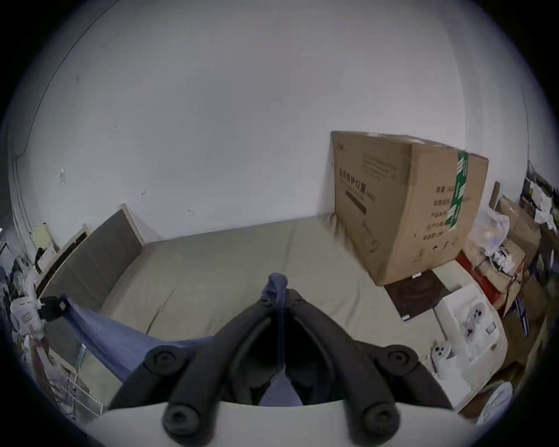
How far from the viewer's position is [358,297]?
1.645 ft

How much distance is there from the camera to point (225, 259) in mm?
787

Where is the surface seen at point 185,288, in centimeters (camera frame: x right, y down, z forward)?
(-43.1, 29.6, 64.5)

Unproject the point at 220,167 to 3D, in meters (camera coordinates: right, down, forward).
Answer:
(-0.332, -0.318, 0.856)

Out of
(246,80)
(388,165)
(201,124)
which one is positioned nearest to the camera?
(388,165)

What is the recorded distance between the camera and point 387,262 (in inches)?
18.22

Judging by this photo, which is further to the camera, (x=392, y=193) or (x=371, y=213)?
(x=371, y=213)

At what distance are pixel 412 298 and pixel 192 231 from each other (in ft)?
4.18

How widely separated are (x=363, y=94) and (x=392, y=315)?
105.1cm

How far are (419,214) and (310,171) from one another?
0.64 metres

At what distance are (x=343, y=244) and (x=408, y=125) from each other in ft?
2.96

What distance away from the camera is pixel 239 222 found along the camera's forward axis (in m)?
1.04

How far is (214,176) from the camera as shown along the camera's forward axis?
880 mm

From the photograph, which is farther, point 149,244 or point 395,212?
point 149,244

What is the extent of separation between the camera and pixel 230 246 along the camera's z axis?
88.3 centimetres

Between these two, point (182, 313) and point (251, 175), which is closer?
point (182, 313)

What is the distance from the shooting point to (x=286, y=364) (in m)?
0.09

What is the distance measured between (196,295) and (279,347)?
668 millimetres

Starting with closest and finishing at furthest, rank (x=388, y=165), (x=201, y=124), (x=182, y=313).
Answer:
(x=388, y=165), (x=182, y=313), (x=201, y=124)

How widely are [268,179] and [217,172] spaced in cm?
29.8

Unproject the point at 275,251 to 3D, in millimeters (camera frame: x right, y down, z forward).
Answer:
(-17, 134, 790)

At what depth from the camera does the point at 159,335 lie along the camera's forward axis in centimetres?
43.1

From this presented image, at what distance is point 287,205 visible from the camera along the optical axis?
1.00m
